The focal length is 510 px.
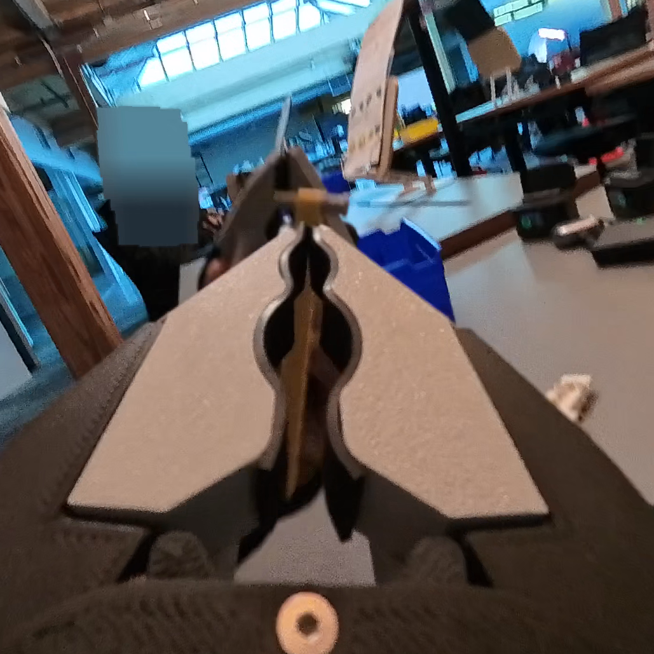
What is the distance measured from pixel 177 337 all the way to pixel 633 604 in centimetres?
7.3

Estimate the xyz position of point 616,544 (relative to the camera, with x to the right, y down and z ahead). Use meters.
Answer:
(0.034, 0.025, 0.065)

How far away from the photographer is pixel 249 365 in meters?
0.087

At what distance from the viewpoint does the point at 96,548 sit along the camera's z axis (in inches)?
2.46

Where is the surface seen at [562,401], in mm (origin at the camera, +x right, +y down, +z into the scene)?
(160, 47, 365)

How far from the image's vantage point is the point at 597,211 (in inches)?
28.91

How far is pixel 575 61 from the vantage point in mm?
4678

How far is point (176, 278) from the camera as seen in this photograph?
85.67 inches

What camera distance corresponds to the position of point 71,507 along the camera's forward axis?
0.218 feet

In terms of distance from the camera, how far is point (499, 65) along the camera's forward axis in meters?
2.596

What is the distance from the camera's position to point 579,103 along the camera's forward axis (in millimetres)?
2290

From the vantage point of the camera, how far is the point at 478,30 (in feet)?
8.282

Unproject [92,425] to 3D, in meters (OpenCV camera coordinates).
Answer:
(-0.035, 0.014, 0.076)
